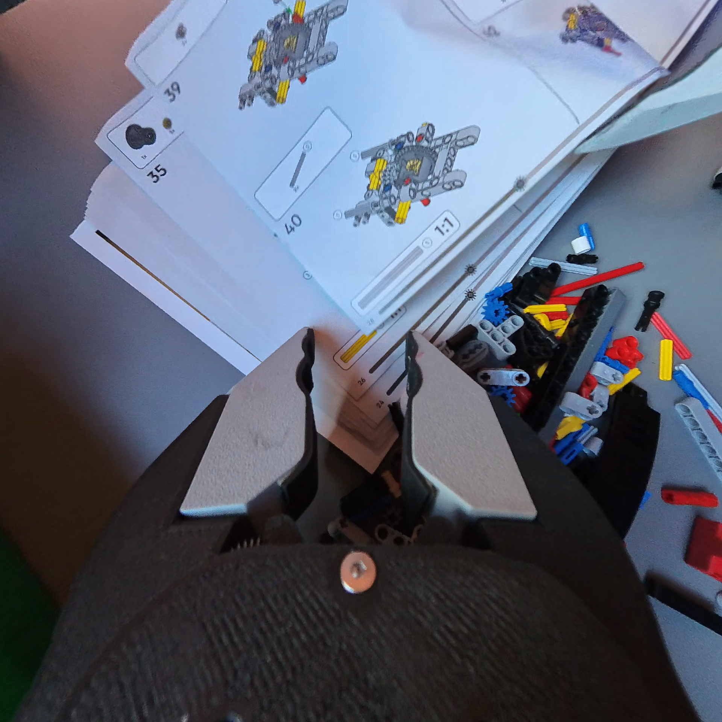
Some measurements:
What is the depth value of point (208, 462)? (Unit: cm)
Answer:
7.2 cm
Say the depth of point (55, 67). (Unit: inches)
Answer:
6.5 in
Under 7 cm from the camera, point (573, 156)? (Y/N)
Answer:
N
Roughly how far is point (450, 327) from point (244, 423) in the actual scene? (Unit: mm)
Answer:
117 mm
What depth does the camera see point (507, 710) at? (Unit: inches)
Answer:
1.5 in
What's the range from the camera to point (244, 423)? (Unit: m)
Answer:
0.083 m
